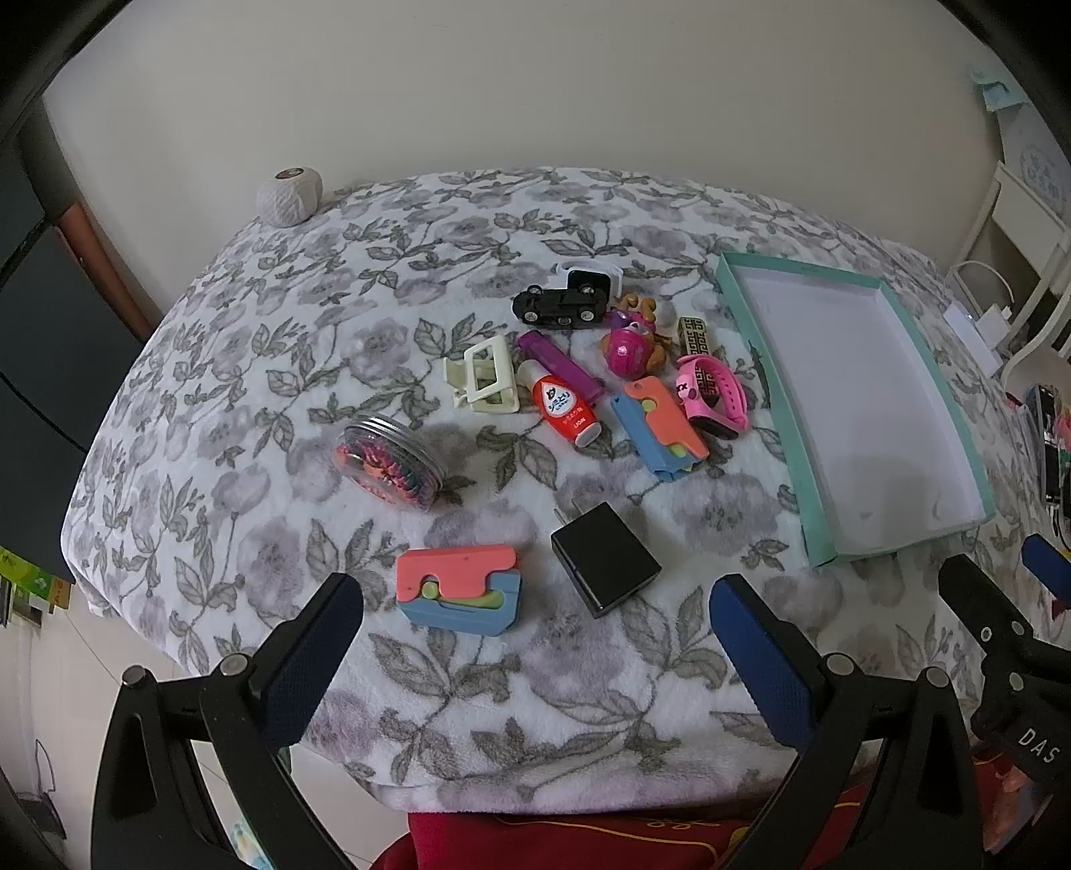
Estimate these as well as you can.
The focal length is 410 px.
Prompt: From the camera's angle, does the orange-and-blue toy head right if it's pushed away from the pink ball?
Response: no

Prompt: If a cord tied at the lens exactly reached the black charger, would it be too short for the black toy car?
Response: yes

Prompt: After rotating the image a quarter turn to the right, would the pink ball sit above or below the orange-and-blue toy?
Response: below

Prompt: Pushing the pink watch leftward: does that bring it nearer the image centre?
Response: yes

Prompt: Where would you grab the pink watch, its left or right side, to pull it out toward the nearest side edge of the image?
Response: right

